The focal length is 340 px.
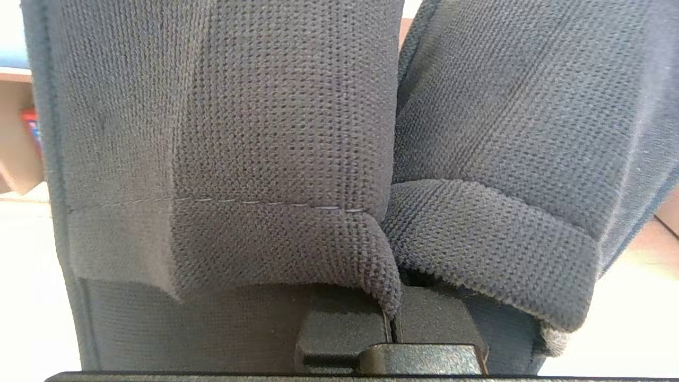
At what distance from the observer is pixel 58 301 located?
30.38 inches

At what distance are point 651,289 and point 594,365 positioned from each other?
0.360 m

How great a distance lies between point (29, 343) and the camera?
699 millimetres

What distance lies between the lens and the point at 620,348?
2.630 feet

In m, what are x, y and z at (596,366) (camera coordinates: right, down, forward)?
(0.574, 0.396, 0.764)

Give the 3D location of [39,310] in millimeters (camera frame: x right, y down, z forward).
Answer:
(-670, 266, 752)

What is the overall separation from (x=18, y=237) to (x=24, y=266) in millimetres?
115

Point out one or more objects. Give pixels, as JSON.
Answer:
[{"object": "slippers", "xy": [297, 138]}]

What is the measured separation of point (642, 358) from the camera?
2.582ft

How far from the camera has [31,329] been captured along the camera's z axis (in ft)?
2.361

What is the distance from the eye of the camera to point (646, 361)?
783mm

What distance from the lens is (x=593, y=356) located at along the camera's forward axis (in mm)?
783

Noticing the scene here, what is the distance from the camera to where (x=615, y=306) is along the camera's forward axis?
89.0cm
